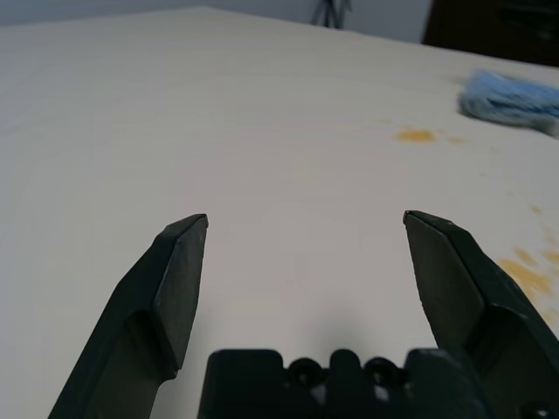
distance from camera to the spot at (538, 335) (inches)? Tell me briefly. In camera coordinates, the spot at (538, 335) has a depth of 3 in.
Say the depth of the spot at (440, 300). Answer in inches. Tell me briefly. The spot at (440, 300) sits 4 in from the camera.
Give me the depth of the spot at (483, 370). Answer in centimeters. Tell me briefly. Measured from the camera, the spot at (483, 370) is 8 cm away.
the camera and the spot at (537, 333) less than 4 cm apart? nope
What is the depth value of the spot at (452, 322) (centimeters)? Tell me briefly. The camera sees the spot at (452, 322) at a depth of 9 cm.
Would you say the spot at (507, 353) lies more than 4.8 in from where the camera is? nope
